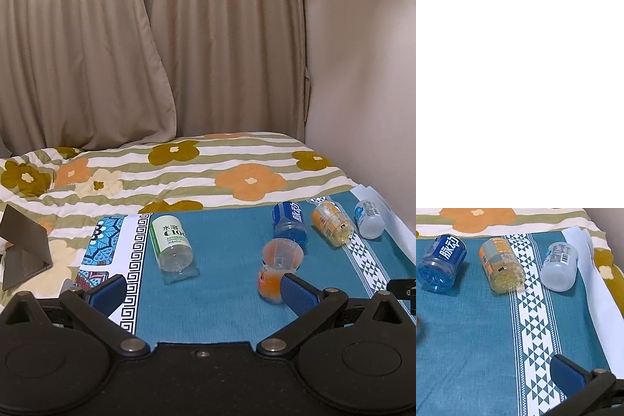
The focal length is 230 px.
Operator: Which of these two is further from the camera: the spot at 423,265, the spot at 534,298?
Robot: It would be the spot at 534,298.
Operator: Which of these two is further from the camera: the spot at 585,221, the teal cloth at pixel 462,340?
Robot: It would be the spot at 585,221.
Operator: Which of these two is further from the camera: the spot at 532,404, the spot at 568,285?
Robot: It would be the spot at 568,285.
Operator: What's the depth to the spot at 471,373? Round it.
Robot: The depth is 31cm.
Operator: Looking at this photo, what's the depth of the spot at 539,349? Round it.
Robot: Close to 34cm.
